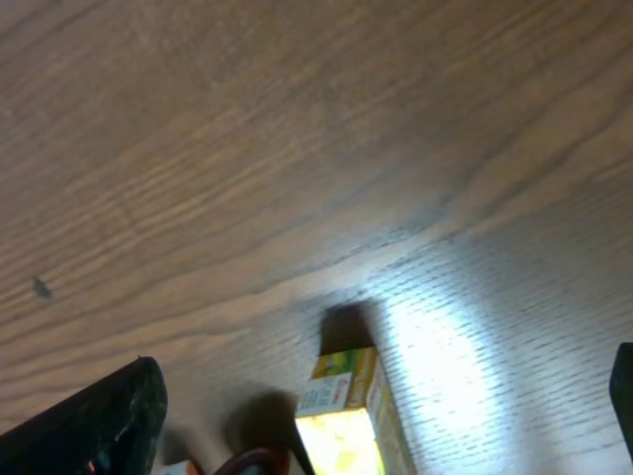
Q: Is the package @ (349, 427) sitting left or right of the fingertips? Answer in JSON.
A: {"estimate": "left"}
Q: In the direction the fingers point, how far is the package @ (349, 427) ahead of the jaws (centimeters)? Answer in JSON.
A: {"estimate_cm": 8.7}
